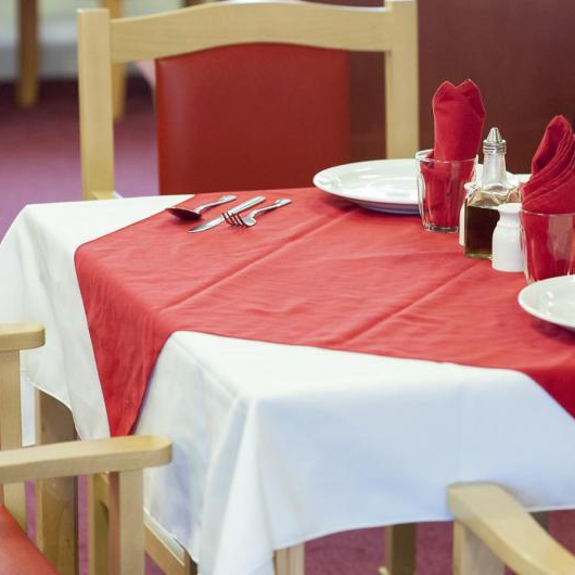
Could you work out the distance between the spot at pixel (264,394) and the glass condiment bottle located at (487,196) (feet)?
1.9 ft
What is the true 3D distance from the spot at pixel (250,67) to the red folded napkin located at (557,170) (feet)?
3.3 ft
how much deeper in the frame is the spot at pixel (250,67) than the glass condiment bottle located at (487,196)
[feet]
2.4 ft
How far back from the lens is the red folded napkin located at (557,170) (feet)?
8.9 ft
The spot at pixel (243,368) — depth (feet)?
8.0 ft
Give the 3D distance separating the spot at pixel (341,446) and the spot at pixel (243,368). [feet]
0.4 ft
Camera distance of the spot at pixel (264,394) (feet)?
7.8 ft
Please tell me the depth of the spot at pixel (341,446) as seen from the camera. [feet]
7.9 ft
